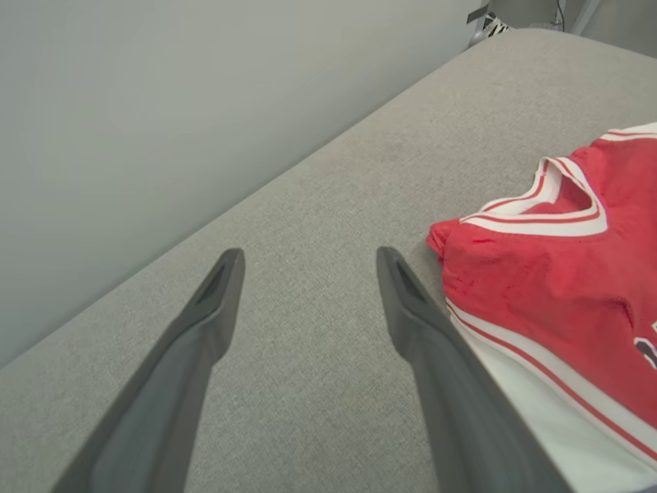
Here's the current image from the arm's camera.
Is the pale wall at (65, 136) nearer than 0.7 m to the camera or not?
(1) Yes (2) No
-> (1)
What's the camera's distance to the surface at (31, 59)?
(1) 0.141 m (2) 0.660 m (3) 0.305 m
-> (3)
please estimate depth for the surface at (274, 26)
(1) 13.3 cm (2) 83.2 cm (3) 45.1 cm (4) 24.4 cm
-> (3)
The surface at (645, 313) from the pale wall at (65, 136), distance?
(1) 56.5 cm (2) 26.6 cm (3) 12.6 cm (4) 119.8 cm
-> (1)
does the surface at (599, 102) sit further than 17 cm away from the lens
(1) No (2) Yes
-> (2)
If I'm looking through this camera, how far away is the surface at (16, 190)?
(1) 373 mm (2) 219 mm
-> (1)
